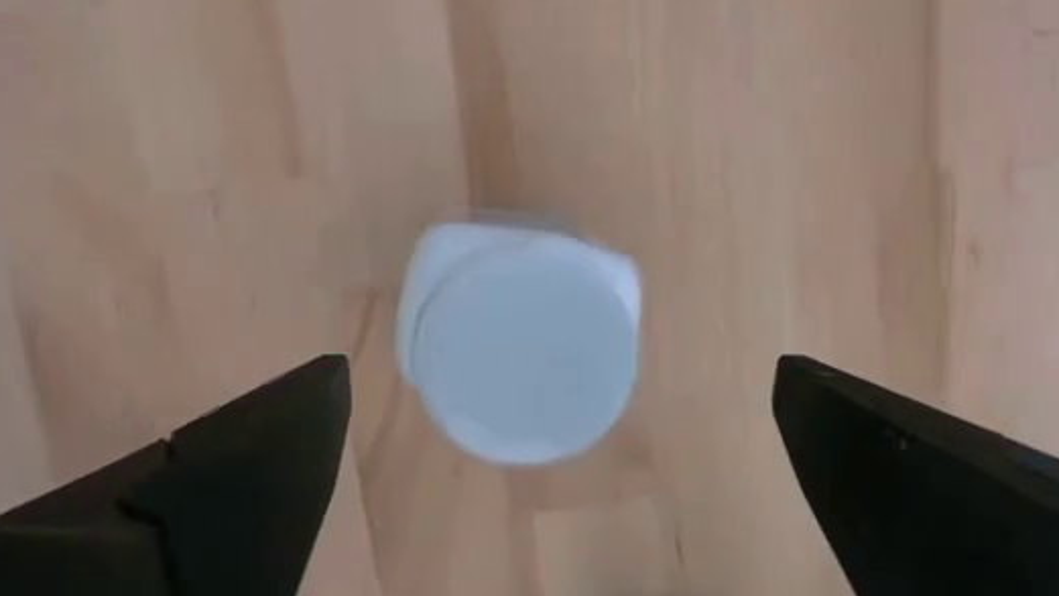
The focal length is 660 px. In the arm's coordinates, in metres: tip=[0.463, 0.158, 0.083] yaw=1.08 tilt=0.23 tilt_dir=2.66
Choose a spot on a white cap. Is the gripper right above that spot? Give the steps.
White cap: at (523, 344)
Going straight down, the gripper lands at: (570, 378)
Gap right in the image ≈ -0.009 m
Gap up in the image ≈ 0.006 m
Image right, in the arm's axes = (cos(yaw), sin(yaw)) = (cos(1.08), sin(1.08)) = (0.471, 0.882)
Image up, in the arm's axes = (-sin(yaw), cos(yaw)) = (-0.882, 0.471)
Move = gap right * image right + gap up * image up = -0.009 * (0.471, 0.882) + 0.006 * (-0.882, 0.471) = (-0.010, -0.005) m
Target = tip + move = (0.463, 0.158) + (-0.010, -0.005) = (0.453, 0.153) m
Length of the move = sqrt((-0.010)^2 + (-0.005)^2) = 0.011 m
Lined up (within 0.02 m)? 0.011 < 0.02, so yes
